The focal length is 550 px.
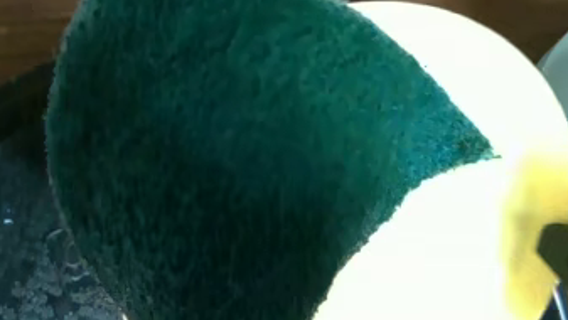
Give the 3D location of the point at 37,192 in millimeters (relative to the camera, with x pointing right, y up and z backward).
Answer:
(-99, -13, -210)

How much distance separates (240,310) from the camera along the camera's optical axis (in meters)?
0.067

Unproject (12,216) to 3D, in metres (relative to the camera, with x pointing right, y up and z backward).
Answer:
(-0.108, -0.022, -0.205)

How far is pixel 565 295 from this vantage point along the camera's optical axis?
29.6 cm

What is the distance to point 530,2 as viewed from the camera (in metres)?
0.342

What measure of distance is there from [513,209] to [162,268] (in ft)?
0.692

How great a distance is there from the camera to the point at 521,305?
10.00 inches

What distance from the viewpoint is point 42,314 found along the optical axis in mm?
207

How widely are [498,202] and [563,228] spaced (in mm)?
26

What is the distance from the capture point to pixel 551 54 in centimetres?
31.9

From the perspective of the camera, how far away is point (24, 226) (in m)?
0.207

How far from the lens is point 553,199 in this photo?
0.247 metres
